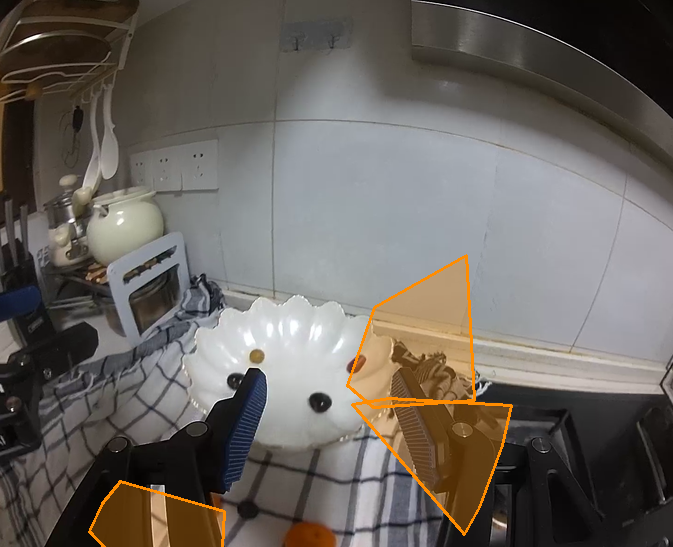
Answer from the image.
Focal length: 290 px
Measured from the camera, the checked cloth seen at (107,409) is 27.3 cm away.
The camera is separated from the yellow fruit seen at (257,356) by 40.8 cm.
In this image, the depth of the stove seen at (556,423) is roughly 25.9 cm.
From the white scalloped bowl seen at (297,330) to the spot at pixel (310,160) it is 27.2 cm.
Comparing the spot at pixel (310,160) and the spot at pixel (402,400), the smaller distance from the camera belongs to the spot at pixel (402,400).
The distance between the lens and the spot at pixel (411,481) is 24.6 cm.
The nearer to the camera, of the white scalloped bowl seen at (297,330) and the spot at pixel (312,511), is the spot at pixel (312,511).
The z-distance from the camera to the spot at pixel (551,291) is 38.2 cm.
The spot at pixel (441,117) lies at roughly 33.5 cm from the camera.
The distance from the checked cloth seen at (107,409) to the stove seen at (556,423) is 62.8 cm.
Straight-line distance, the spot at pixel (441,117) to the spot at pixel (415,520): 48.6 cm.
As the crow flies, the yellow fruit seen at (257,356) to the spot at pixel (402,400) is 34.9 cm.
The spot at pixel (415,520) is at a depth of 19.7 cm.
